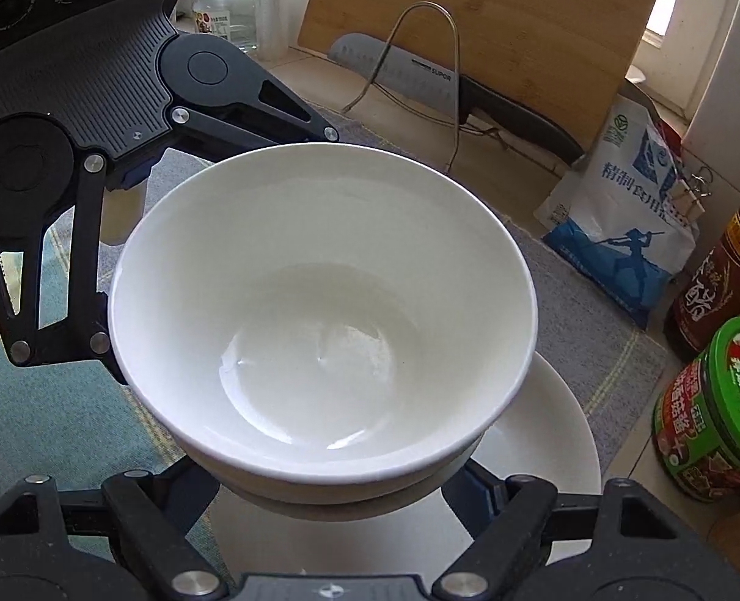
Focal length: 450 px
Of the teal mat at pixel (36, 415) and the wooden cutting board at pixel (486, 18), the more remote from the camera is the wooden cutting board.
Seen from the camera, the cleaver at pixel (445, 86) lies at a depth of 39.1 centimeters.
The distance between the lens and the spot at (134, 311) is 9.8 centimeters.
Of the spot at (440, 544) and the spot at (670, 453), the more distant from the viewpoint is the spot at (670, 453).
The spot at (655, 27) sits 35.2 centimeters from the camera.
